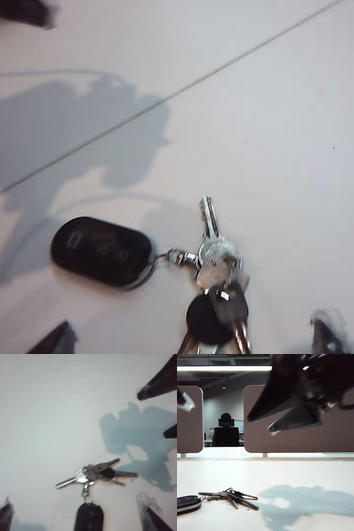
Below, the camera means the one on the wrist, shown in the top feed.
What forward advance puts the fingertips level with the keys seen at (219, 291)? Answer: 8.7 cm in the pointing direction.
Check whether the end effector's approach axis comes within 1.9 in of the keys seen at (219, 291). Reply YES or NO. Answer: NO
